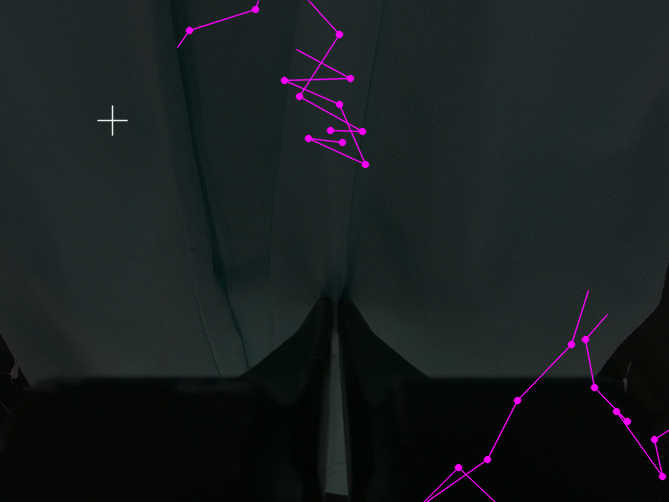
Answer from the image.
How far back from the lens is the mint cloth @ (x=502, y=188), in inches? 4.6 inches.
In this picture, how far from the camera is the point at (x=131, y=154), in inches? 4.9 inches.
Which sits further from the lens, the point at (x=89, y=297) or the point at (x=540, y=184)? The point at (x=89, y=297).
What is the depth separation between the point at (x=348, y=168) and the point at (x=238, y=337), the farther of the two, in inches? 1.5 inches.
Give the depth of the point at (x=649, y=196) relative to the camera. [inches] 4.5 inches.
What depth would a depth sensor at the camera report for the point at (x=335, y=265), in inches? 5.4 inches.
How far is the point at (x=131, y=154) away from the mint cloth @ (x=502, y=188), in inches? 4.4 inches.
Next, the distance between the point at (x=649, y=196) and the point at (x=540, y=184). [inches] 1.2 inches.
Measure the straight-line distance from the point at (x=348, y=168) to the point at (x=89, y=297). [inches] 4.5 inches.
